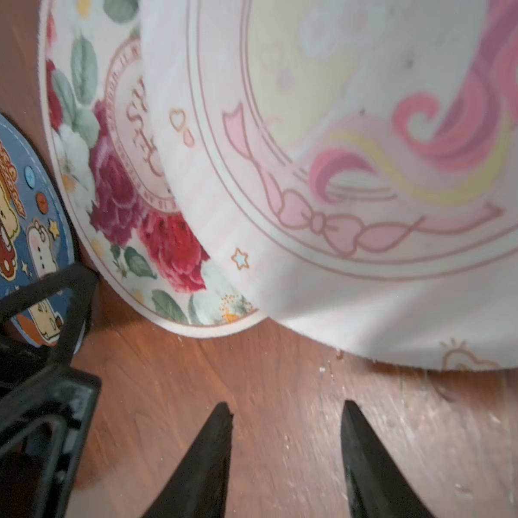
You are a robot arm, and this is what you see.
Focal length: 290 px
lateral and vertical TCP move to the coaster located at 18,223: 19.8 cm to the left / 1.3 cm up
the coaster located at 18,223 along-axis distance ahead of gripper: 13.3 cm
